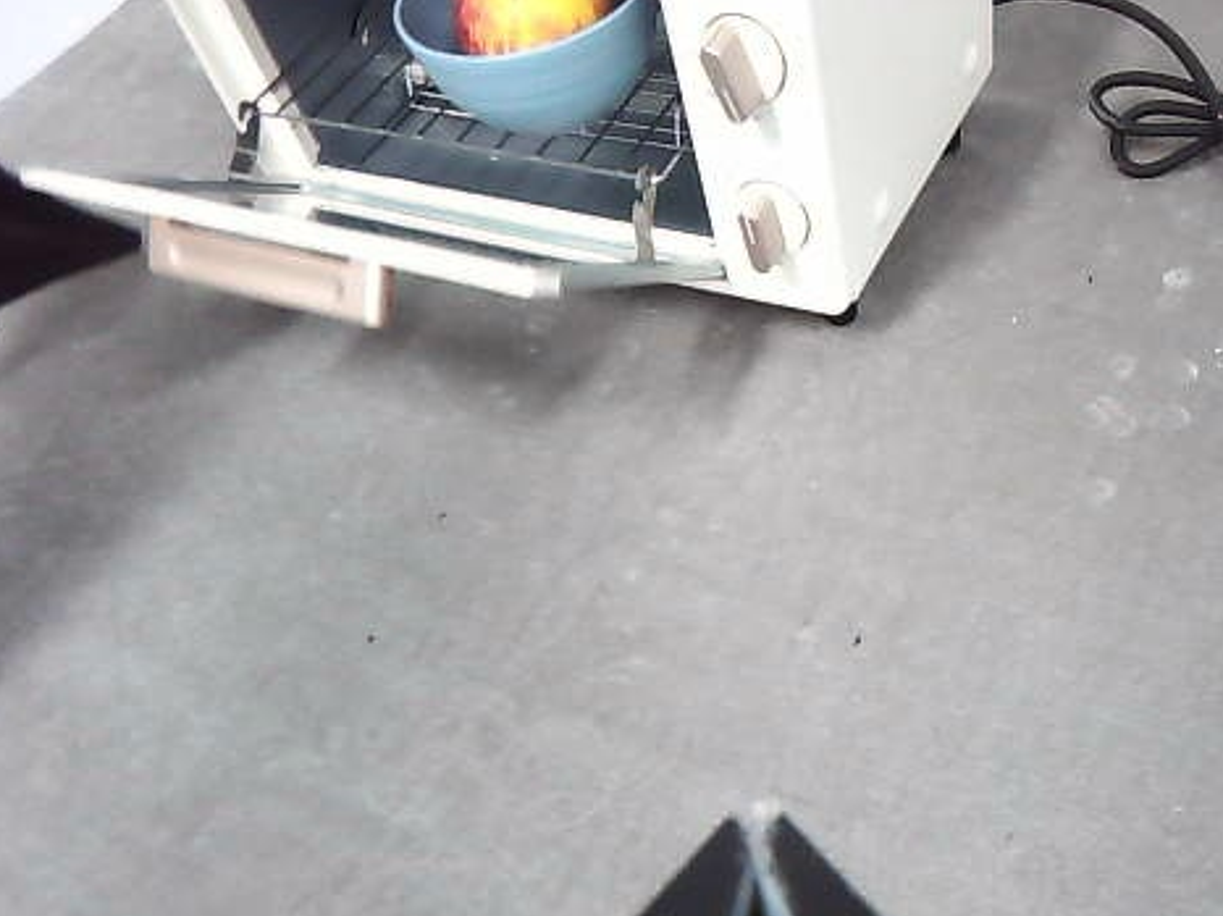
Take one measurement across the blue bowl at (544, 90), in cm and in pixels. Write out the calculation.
Actual size: about 9.7 cm
Edge pixels: (421, 62), (646, 62)
Size in pixels = 646 - 421 = 225 px
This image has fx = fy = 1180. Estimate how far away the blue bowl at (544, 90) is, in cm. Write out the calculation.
Depth = focal length * actual size / size in pixels = 1180 * 9.7 / 225 = 50.9 cm
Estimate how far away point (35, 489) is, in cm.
61.7
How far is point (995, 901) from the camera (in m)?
0.421
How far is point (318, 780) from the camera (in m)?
0.492
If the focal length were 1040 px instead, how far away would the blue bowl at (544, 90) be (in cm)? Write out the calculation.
Depth = focal length * actual size / size in pixels = 1040 * 9.7 / 225 = 44.8 cm
